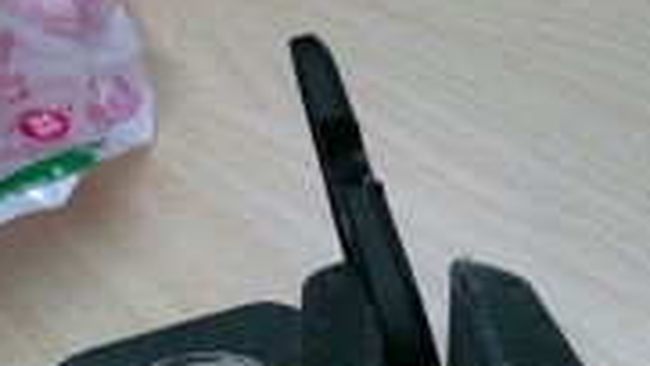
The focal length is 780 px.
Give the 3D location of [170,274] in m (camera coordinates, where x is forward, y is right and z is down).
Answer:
(0.302, -0.060, 0.036)

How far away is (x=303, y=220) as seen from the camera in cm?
31.1

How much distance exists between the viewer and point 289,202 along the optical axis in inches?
12.50

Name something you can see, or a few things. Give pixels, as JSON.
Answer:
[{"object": "thin black lid", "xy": [368, 263]}]

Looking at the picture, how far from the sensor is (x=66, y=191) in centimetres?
28.2

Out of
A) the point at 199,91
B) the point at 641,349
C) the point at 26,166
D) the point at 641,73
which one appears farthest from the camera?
the point at 199,91

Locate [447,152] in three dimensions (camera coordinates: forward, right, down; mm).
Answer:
(324, 50, -12)

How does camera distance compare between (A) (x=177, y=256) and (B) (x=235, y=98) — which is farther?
(B) (x=235, y=98)

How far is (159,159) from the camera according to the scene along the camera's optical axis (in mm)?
344

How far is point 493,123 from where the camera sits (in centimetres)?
33.1

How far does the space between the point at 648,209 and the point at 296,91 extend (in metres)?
0.16

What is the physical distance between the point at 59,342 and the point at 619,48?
0.27 m

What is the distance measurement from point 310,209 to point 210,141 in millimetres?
62

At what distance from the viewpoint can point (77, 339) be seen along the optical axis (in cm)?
28.9

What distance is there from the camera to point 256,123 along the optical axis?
1.146 ft

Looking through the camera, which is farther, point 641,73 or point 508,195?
point 641,73

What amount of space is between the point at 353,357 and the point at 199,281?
22.4 cm

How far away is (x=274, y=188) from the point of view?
1.061ft
